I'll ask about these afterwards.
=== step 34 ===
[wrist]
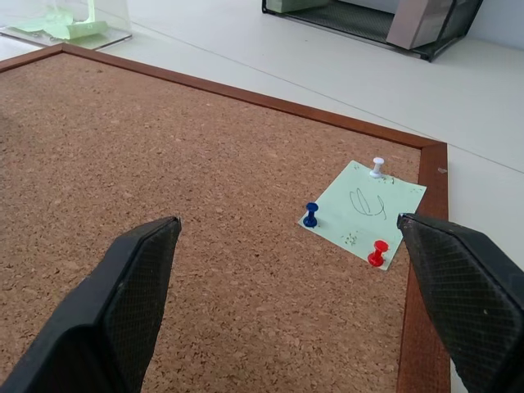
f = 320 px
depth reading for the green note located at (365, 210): 19 cm
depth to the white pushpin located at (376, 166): 21 cm
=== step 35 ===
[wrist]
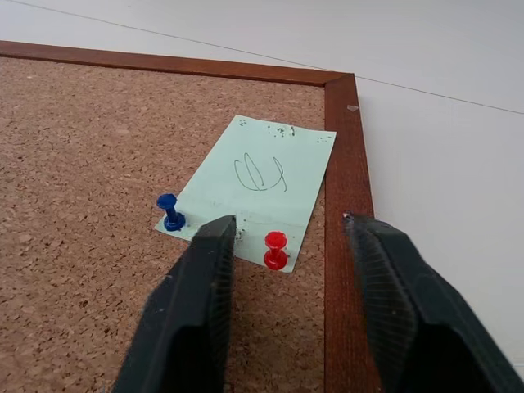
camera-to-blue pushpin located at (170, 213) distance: 11 cm
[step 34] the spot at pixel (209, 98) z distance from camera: 28 cm
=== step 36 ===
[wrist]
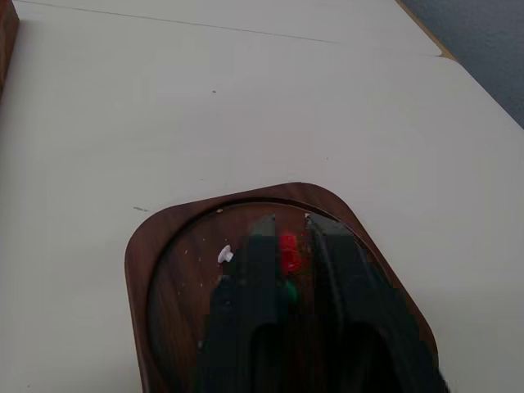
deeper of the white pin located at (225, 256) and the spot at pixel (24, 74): the spot at pixel (24, 74)
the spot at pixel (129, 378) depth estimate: 10 cm
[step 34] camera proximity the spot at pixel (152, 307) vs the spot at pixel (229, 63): the spot at pixel (152, 307)
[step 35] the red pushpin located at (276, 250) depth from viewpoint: 10 cm
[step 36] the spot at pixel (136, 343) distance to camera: 10 cm
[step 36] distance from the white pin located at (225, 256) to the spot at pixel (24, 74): 17 cm
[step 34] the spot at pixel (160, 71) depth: 31 cm
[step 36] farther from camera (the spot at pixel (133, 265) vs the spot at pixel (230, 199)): the spot at pixel (230, 199)
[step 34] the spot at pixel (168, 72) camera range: 31 cm
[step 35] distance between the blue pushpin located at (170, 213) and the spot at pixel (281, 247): 4 cm
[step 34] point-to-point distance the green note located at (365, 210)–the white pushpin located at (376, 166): 4 cm
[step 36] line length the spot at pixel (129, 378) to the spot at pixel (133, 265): 3 cm
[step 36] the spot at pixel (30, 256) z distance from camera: 12 cm
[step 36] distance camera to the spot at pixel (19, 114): 16 cm
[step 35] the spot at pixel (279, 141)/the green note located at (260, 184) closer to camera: the green note located at (260, 184)
